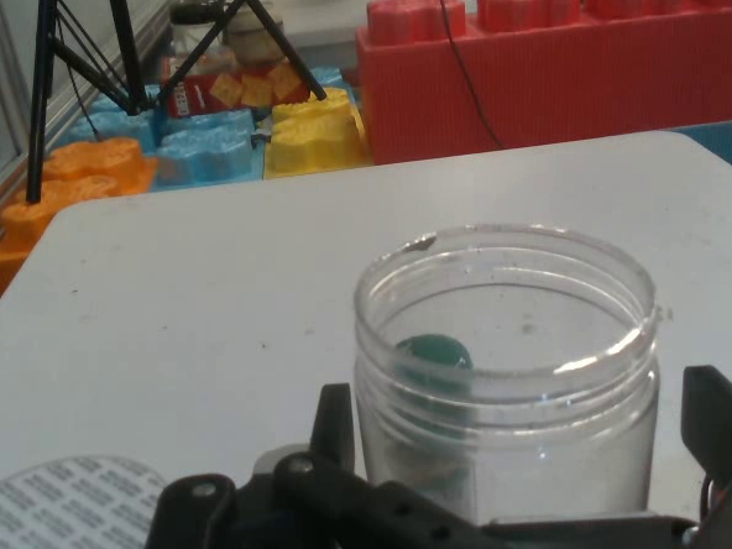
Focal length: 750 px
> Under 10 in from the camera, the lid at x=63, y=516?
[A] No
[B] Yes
B
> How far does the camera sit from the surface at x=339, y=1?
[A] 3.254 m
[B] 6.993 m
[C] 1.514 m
C
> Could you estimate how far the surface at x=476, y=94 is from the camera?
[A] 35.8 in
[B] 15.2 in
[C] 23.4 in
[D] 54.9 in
A
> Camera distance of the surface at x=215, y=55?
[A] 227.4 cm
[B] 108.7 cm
B
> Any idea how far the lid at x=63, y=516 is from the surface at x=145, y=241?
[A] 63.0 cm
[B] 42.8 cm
B
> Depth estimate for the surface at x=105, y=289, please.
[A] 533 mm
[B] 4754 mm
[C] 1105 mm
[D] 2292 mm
A
